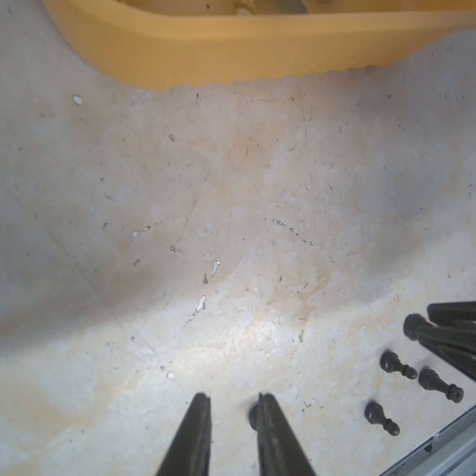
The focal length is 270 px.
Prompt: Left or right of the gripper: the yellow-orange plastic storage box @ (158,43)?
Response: Left.

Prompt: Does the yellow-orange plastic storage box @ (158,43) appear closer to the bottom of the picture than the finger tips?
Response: No.

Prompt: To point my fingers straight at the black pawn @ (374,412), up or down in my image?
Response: Down.

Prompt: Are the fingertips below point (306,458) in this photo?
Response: No.

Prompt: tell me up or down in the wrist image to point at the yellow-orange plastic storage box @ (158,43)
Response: Up.

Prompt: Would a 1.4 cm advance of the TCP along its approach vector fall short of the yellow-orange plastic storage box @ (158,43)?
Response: Yes.

